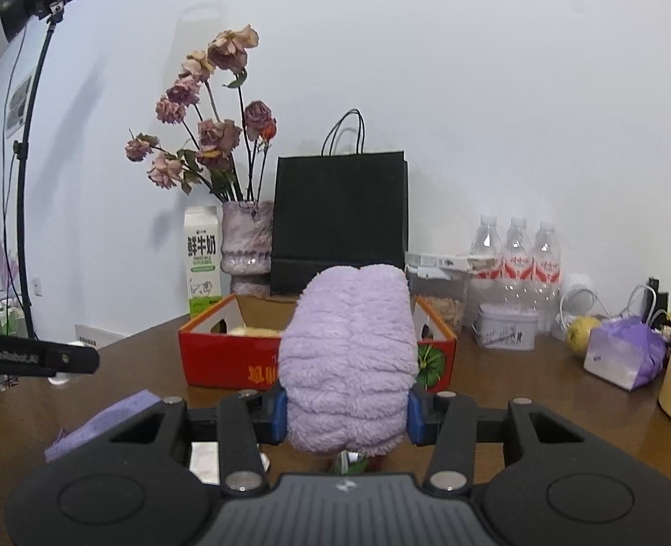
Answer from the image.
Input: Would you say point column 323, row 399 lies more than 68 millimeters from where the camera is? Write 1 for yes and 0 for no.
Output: 1
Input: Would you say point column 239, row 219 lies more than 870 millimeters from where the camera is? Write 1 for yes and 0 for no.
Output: 0
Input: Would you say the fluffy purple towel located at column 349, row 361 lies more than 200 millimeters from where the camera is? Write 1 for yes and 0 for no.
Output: 0
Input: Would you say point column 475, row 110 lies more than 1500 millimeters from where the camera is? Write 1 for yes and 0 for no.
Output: 0
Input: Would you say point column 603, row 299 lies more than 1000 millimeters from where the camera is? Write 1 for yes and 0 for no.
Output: 0
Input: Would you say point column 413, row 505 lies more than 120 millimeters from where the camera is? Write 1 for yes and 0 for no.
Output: 0
